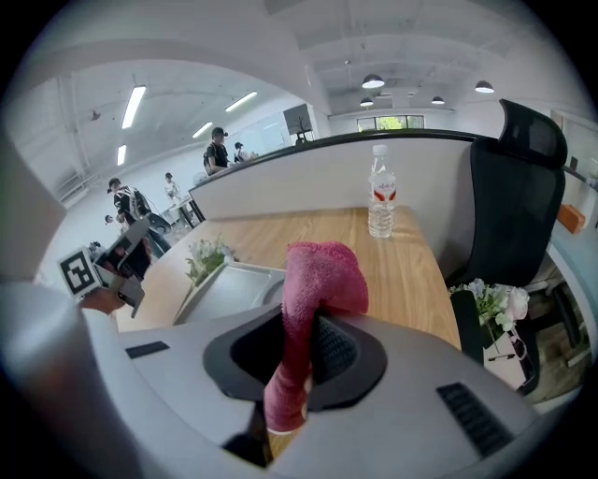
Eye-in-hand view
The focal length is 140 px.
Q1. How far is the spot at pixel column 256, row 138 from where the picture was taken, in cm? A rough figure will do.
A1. 434 cm

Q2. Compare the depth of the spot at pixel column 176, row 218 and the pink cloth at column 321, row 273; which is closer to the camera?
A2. the pink cloth at column 321, row 273

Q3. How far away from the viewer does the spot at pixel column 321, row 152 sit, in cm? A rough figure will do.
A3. 44 cm

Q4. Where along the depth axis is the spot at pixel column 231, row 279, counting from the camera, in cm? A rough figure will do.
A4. 26 cm

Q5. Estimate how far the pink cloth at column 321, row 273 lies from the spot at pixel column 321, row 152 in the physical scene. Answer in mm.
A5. 467 mm

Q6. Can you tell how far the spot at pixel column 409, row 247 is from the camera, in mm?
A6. 303 mm

